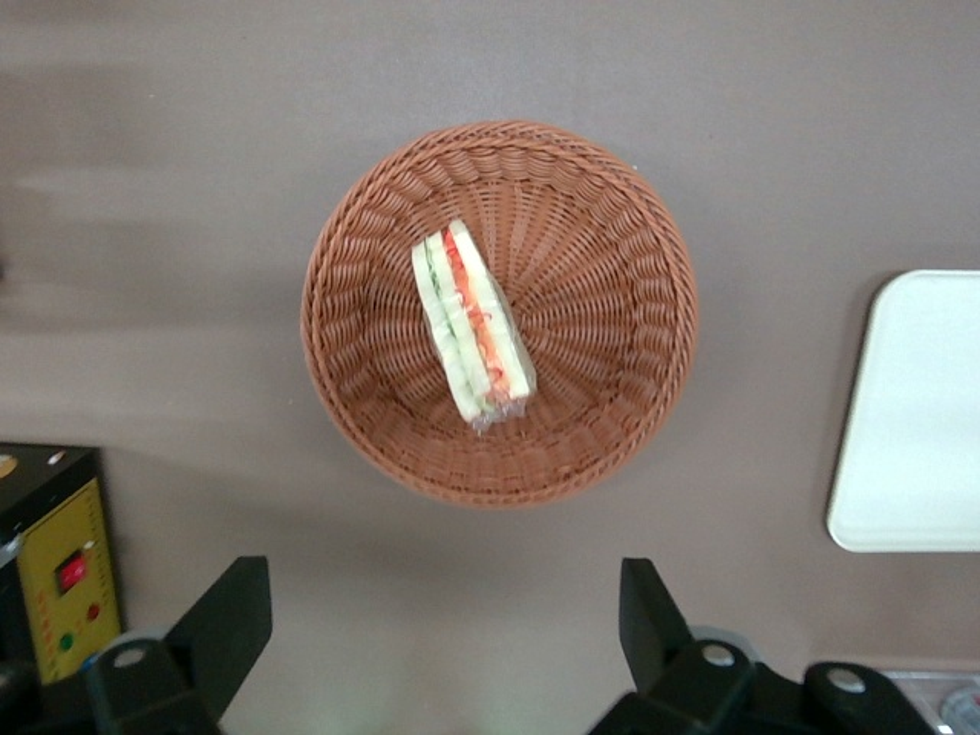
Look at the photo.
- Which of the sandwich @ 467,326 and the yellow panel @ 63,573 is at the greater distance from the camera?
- The yellow panel is the farther one.
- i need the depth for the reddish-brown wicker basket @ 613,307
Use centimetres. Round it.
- I'd estimate 48 cm.
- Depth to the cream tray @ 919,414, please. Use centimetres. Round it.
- Its depth is about 53 cm.
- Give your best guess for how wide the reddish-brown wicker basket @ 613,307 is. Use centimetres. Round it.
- roughly 29 cm
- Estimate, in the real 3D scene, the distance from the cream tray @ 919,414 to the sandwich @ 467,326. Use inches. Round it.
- Around 17 in, point to point.
